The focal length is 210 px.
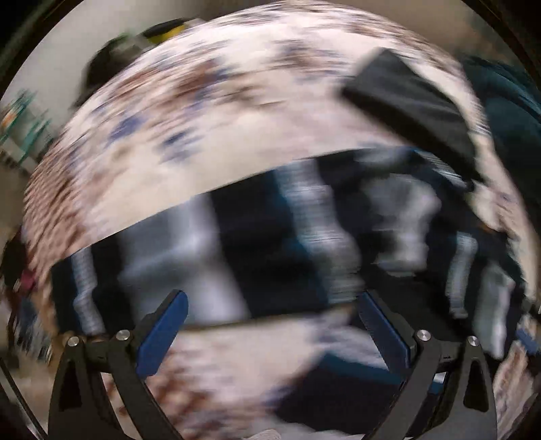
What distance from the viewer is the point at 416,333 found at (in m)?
0.065

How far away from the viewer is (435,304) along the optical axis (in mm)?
159

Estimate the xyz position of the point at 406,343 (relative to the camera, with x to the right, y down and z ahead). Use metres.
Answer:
(0.054, 0.046, 0.061)

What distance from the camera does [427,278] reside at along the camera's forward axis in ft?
0.562

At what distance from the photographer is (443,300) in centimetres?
15.5

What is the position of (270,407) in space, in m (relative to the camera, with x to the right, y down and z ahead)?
(-0.004, 0.193, 0.163)

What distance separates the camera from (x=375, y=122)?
228 mm

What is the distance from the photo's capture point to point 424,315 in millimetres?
158

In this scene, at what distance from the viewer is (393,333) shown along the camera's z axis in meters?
0.071

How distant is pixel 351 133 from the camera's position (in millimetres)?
219

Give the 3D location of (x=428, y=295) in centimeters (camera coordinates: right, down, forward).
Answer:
(16.6, 7.0, 16.6)

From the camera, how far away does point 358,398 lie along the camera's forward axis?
16.0cm
